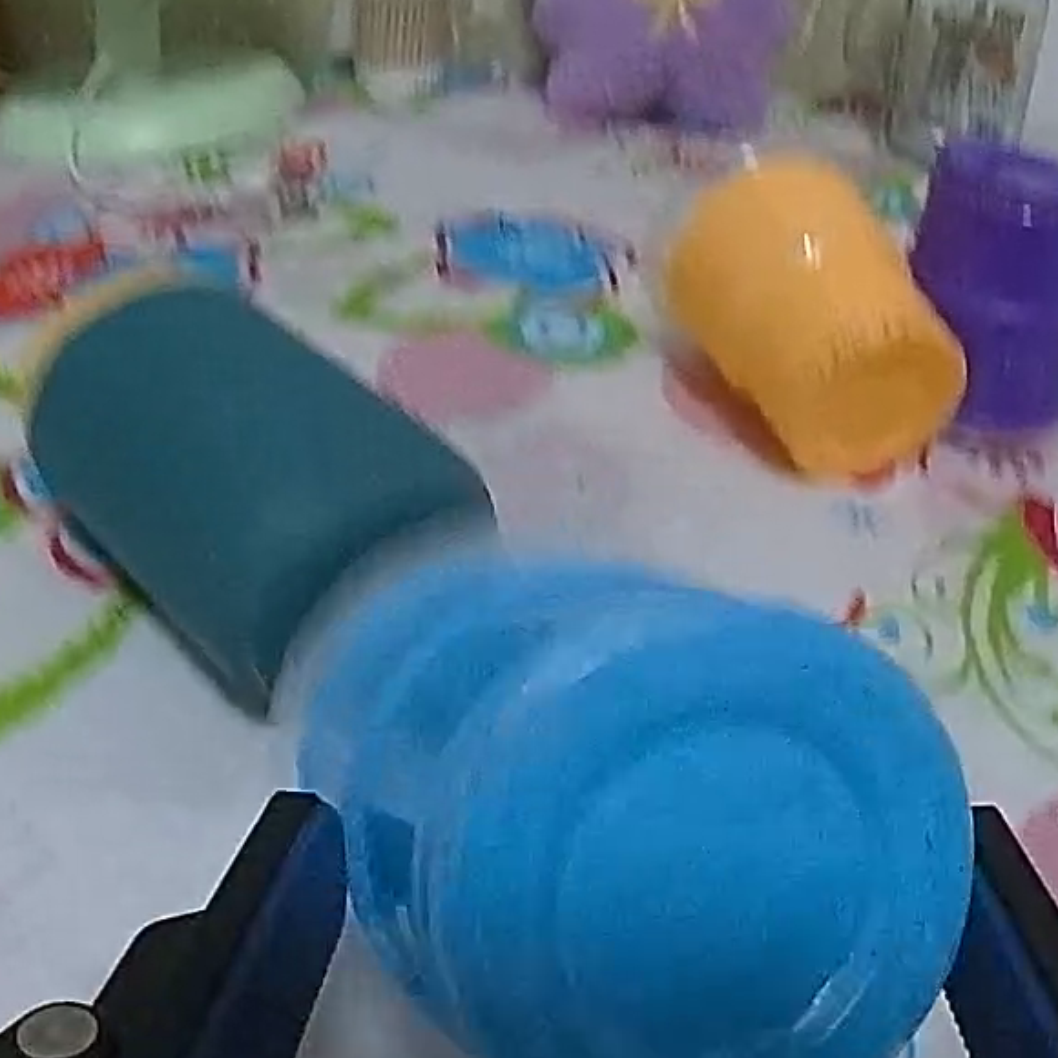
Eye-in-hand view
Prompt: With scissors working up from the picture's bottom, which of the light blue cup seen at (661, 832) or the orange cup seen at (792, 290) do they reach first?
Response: the light blue cup

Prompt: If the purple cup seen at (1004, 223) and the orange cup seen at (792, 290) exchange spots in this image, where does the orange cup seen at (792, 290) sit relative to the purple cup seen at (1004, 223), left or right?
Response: right

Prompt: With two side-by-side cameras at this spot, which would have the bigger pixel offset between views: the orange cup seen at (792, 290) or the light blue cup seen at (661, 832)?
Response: the light blue cup

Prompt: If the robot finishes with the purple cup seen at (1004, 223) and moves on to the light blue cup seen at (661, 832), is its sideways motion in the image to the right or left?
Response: left

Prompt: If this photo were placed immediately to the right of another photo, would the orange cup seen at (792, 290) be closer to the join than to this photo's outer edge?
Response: no

